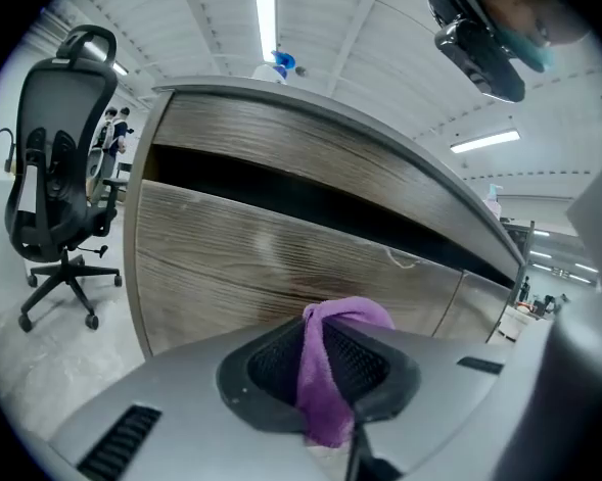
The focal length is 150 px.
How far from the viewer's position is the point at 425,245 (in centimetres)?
12.9

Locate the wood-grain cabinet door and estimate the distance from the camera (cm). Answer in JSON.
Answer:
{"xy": [284, 272], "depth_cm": 11.7}

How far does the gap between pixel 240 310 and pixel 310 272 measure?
0.221 ft

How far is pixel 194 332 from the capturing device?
0.119 meters

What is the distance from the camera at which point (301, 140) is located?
3.93 inches

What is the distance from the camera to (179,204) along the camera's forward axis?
0.100m

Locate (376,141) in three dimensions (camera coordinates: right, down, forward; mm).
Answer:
(60, -81, 105)

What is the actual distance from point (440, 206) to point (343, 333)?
0.489 feet

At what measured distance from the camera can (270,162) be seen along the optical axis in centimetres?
10.0

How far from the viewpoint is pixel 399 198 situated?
11.3 centimetres

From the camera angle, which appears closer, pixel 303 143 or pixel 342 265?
pixel 303 143

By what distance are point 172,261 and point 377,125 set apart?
19.8 centimetres

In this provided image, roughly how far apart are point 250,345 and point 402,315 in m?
0.159

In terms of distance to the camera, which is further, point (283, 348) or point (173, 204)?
point (173, 204)

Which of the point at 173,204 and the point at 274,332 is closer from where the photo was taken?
the point at 274,332

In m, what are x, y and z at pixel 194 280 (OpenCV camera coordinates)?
(-0.087, 0.032, 0.111)

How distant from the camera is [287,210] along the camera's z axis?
11.1cm

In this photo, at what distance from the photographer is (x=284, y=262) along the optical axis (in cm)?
11.6
